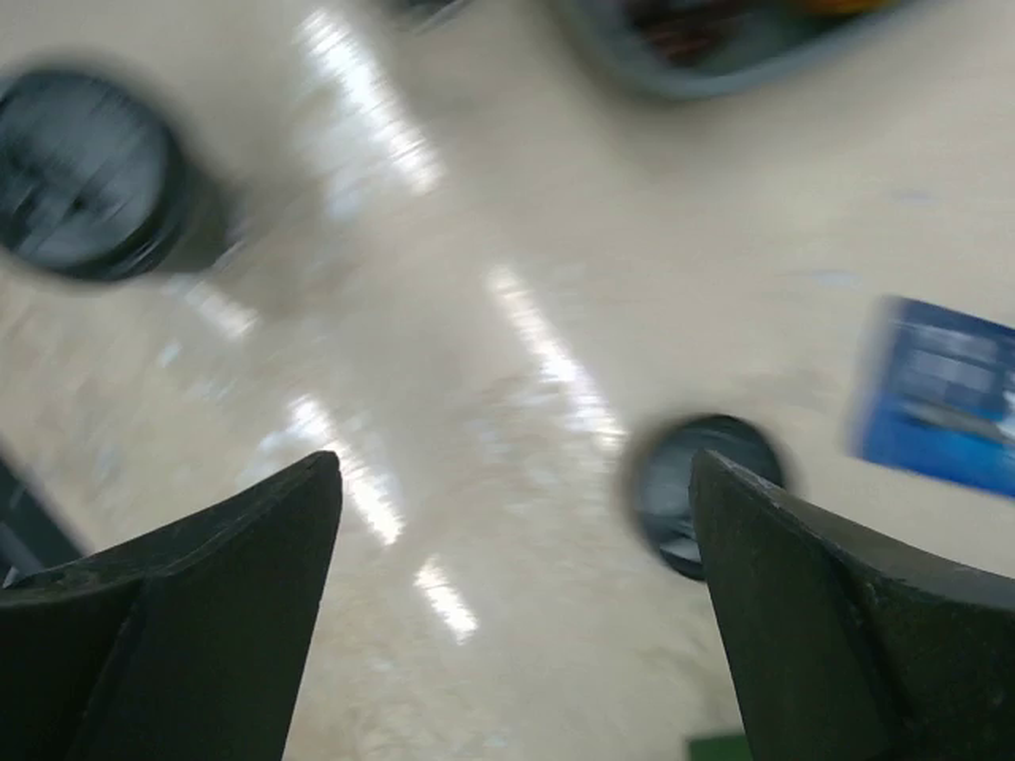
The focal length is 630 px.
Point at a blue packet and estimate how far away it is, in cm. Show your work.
Location: (939, 420)
Endpoints: (933, 475), (972, 317)
Apparent size = √((972 − 933)² + (475 − 317)²) = 163 px
Physical size ≈ 10.1 cm
Depth = focal length × physical size / apparent size = 630 × 10.1 / 163 = 39.0 cm
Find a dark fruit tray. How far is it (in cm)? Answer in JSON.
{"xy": [781, 38], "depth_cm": 35.7}
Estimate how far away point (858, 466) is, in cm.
38.3
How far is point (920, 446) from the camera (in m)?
0.381
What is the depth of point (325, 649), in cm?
37.2
